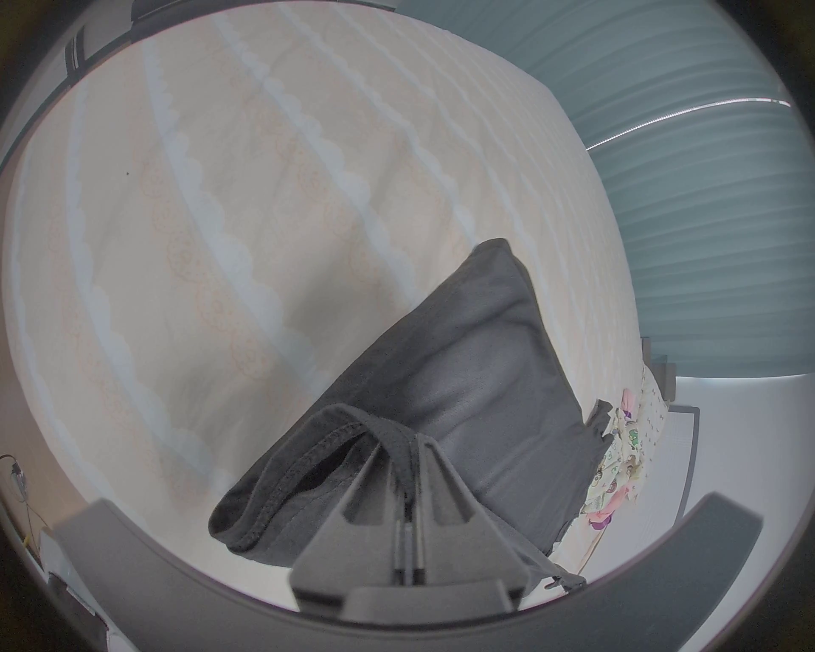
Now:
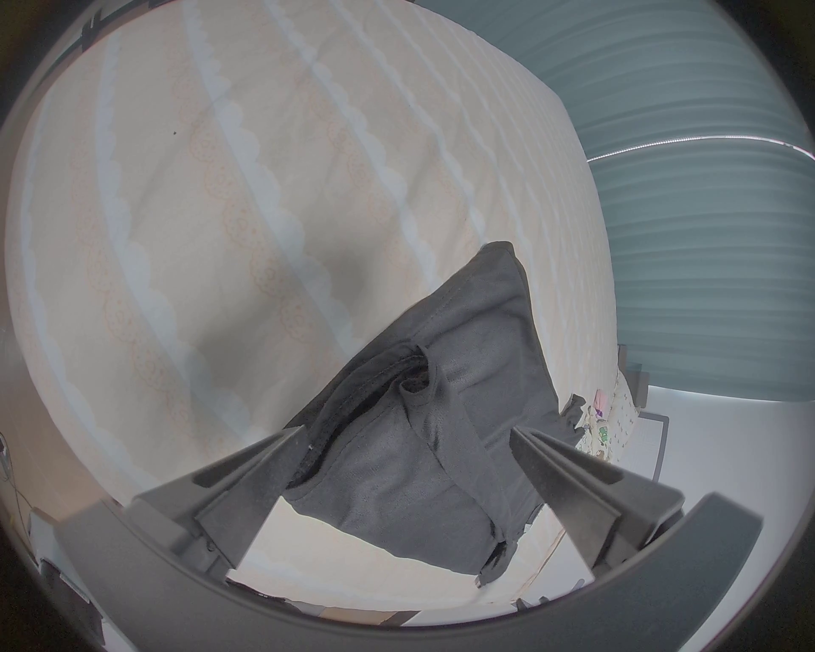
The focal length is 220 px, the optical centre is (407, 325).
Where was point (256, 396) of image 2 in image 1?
[215, 438]
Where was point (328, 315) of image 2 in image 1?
[284, 346]
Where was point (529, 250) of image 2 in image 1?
[533, 246]
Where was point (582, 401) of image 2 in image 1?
[608, 406]
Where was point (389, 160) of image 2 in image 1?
[349, 164]
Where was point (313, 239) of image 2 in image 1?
[262, 263]
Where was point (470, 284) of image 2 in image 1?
[459, 293]
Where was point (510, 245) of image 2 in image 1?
[505, 242]
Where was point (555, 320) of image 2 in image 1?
[571, 321]
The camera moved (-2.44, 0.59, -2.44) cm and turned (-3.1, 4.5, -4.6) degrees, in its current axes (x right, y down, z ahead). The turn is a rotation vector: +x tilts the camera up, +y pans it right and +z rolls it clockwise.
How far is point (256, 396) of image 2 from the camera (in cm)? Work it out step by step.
Match in image 1: (215, 438)
Lens distortion: too large to triangulate
Estimated depth ~ 9.8 cm
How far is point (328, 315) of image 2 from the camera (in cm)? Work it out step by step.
Match in image 1: (284, 346)
Lens distortion: too large to triangulate
Estimated depth ~ 11.9 cm
